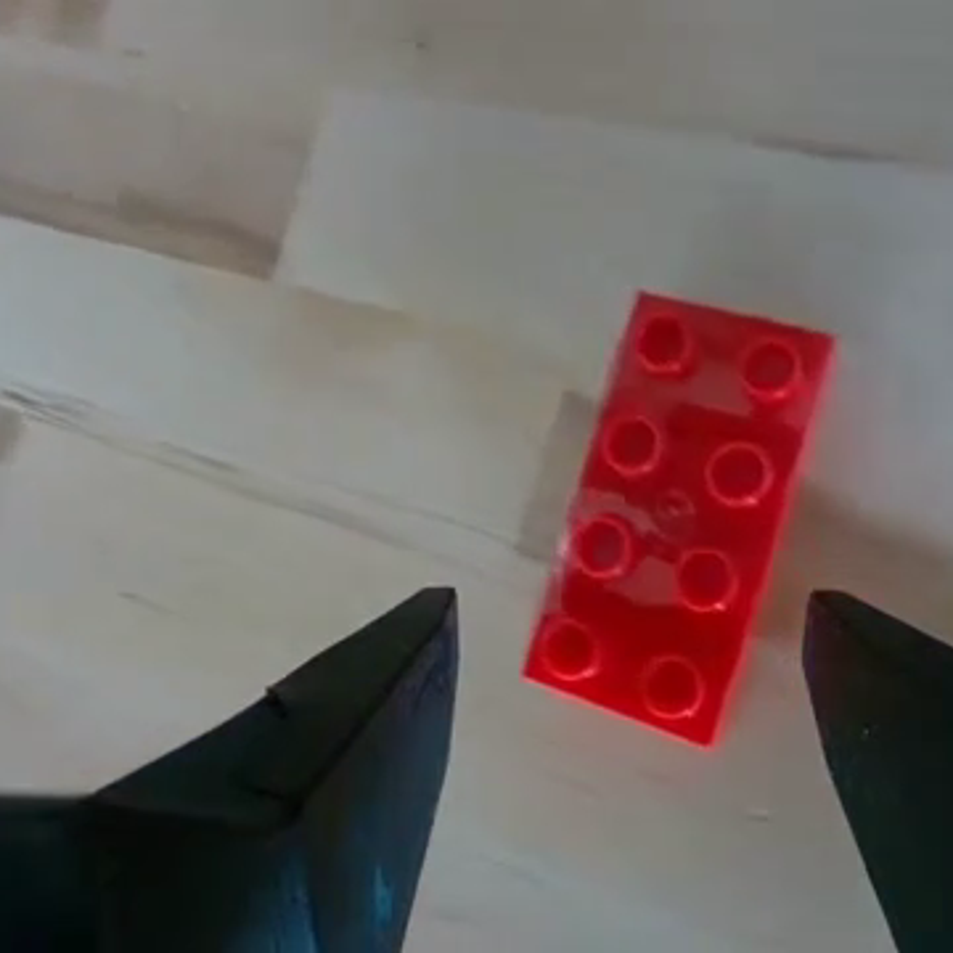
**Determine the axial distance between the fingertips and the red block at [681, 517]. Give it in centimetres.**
2.0

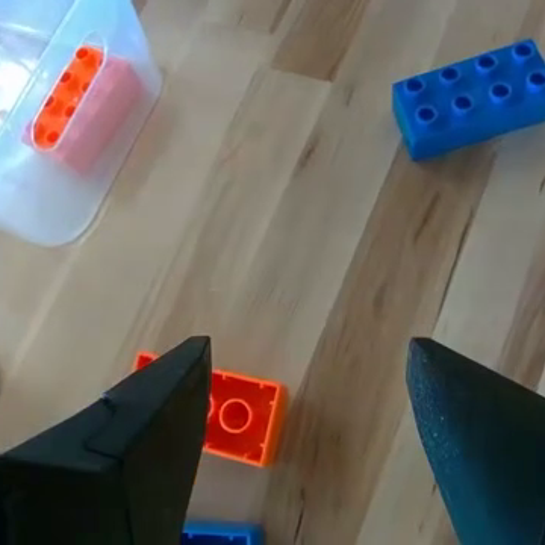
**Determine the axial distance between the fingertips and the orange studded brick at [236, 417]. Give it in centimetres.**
6.8

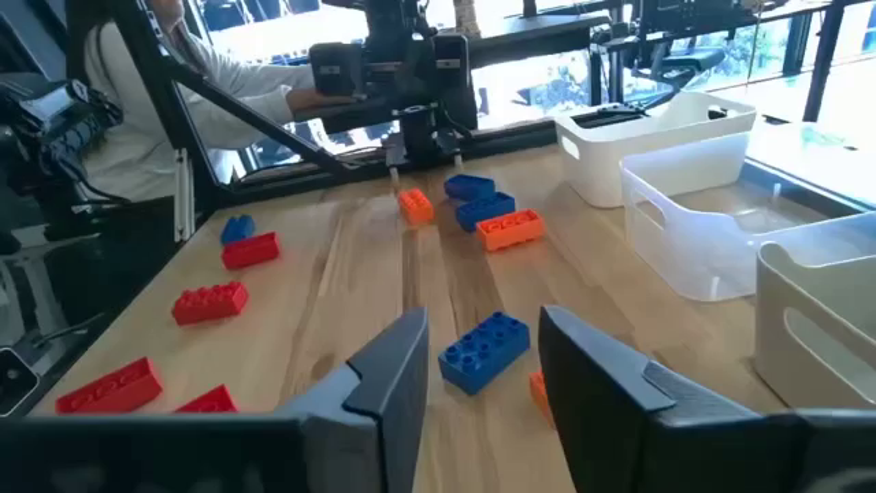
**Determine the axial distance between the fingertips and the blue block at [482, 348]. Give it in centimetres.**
17.2

